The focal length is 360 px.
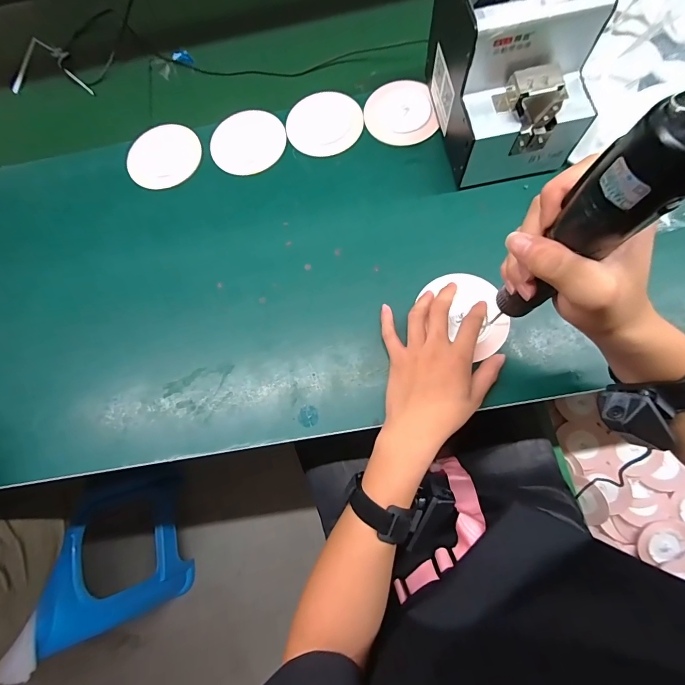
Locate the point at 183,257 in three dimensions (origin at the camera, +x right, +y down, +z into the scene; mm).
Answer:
(-198, -106, 451)

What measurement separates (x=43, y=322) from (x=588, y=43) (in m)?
0.674

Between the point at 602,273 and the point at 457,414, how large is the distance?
0.565 ft

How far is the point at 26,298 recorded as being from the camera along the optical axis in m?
0.459

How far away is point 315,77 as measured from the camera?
20.76 inches

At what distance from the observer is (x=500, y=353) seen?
0.384 m

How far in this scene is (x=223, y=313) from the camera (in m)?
0.430

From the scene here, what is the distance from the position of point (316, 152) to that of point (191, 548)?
1236 millimetres

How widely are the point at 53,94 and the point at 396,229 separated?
587 mm

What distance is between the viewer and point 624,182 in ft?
0.540

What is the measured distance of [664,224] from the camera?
0.370 m

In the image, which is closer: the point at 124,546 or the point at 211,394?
the point at 211,394

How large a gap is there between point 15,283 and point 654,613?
0.720m

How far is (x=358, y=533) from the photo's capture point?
35.0 cm

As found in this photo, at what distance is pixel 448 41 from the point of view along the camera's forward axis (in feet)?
1.281

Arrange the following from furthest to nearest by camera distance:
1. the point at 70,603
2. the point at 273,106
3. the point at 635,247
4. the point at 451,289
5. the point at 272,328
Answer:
the point at 70,603, the point at 273,106, the point at 272,328, the point at 451,289, the point at 635,247

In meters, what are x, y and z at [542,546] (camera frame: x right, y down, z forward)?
(0.202, 0.207, 0.366)

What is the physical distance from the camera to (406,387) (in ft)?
1.166

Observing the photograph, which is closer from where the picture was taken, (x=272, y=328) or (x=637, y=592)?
(x=637, y=592)

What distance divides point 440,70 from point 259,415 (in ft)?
1.471

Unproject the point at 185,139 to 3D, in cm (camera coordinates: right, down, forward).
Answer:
(-21.4, -27.7, 49.4)

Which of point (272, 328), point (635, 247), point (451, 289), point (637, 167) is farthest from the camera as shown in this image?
point (272, 328)

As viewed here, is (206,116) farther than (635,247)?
Yes
